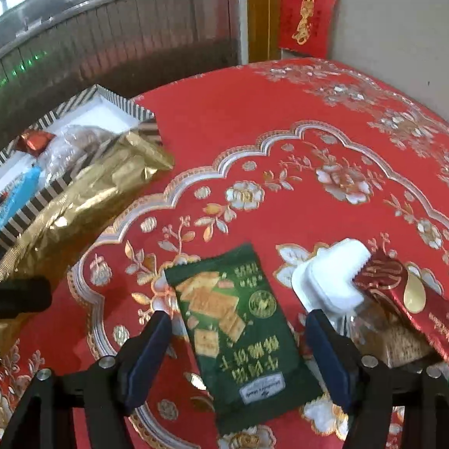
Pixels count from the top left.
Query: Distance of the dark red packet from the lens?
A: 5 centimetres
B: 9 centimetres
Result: B
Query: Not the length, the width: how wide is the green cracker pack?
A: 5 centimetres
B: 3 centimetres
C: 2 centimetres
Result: A
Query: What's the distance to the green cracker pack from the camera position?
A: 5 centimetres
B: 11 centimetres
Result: B
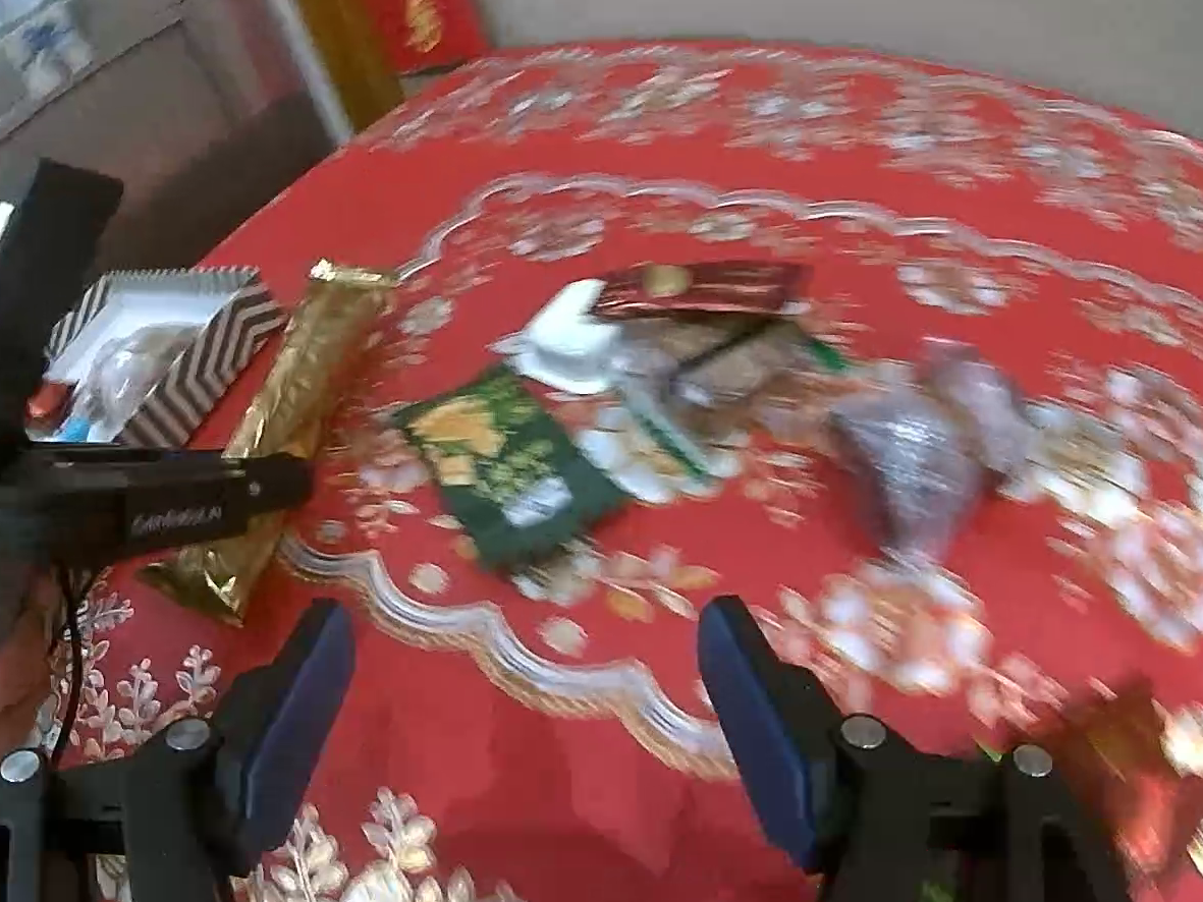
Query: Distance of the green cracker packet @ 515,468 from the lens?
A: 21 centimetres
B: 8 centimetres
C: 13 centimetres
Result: A
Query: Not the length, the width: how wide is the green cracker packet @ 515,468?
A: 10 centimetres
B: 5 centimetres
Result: B
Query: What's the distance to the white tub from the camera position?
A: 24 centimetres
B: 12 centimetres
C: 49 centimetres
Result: A
